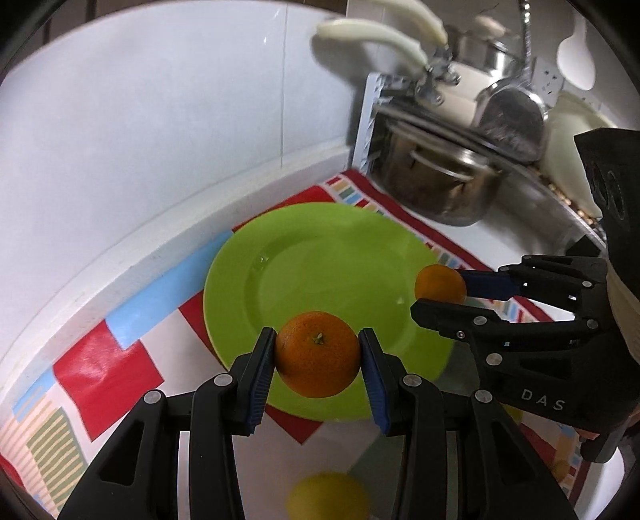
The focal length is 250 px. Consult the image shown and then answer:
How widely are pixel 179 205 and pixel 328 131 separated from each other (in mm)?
219

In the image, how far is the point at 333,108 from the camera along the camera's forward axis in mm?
274

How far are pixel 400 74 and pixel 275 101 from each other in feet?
0.95

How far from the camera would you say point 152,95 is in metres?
0.11

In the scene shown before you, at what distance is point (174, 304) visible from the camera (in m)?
0.19

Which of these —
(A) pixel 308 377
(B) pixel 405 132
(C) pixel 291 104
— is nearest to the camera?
(A) pixel 308 377

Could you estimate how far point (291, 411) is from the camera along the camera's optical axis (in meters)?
0.14

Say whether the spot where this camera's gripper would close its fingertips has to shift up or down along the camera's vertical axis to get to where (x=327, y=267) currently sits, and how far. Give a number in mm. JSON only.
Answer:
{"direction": "up", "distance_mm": 38}

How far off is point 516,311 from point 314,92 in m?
0.35

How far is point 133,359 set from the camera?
0.507 ft

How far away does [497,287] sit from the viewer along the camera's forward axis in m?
0.12

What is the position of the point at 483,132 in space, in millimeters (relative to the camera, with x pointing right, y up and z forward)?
(195, 164, 206)

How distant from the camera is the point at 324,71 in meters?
0.22

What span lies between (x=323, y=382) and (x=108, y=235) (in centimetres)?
19.9

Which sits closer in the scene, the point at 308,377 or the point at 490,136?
the point at 308,377

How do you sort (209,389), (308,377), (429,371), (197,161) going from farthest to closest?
1. (197,161)
2. (429,371)
3. (308,377)
4. (209,389)

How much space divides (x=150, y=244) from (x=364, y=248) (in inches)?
8.19

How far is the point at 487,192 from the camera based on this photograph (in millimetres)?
263

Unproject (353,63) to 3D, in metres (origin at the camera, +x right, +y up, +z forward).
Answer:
(0.049, 0.277, 0.238)

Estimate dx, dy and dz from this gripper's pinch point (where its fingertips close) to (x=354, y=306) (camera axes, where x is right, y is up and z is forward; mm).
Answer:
(32, 5, 76)

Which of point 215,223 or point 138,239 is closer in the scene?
point 138,239

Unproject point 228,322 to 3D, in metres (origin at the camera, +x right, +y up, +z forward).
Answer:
(-0.067, -0.039, 0.174)

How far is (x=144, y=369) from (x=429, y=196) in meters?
0.36

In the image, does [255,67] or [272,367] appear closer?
[272,367]

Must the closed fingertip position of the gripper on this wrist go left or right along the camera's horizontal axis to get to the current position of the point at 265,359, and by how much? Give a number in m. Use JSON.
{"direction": "left", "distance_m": 0.020}

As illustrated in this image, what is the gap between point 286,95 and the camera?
0.687 feet

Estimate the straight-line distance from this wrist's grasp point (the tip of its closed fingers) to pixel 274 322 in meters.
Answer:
0.07
